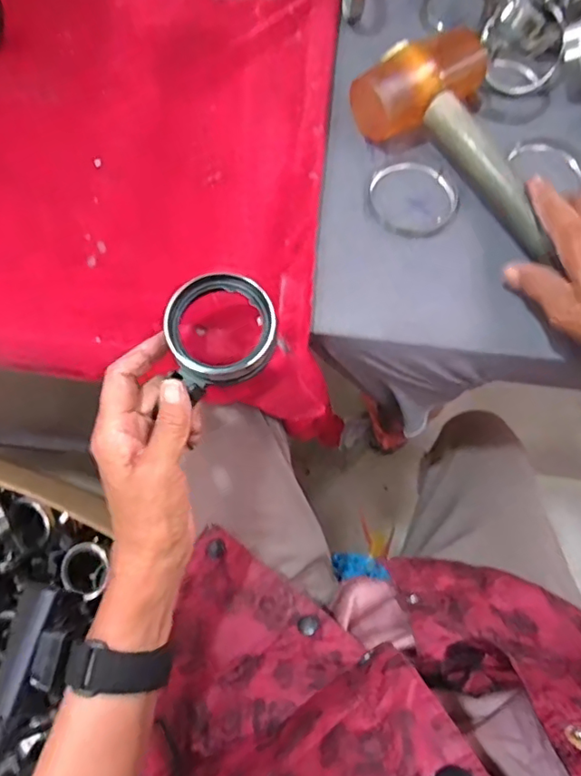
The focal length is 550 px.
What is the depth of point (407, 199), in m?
0.453
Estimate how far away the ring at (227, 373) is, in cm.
36.6
